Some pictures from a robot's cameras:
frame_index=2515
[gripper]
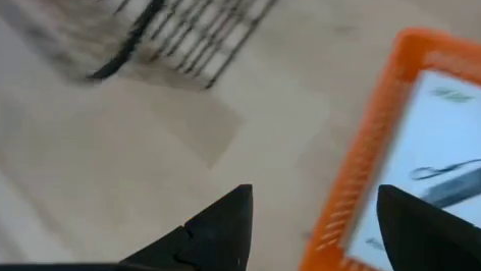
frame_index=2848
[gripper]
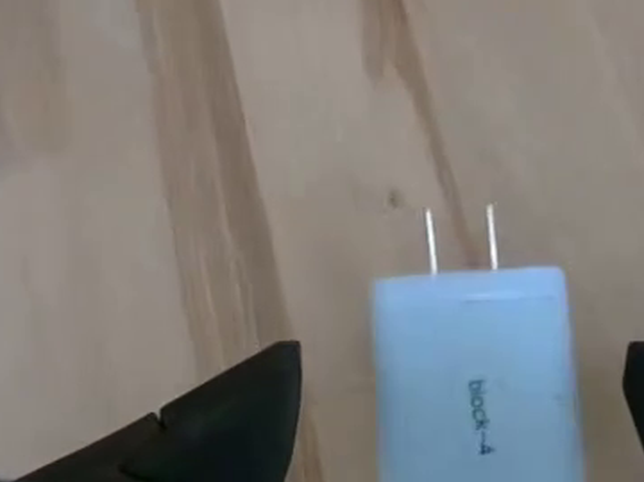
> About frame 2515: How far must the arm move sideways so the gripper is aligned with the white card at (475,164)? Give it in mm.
Right: 95mm.
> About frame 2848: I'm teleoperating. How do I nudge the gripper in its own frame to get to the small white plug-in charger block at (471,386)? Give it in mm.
Right: 1mm, then down: 2mm, then back: 6mm.
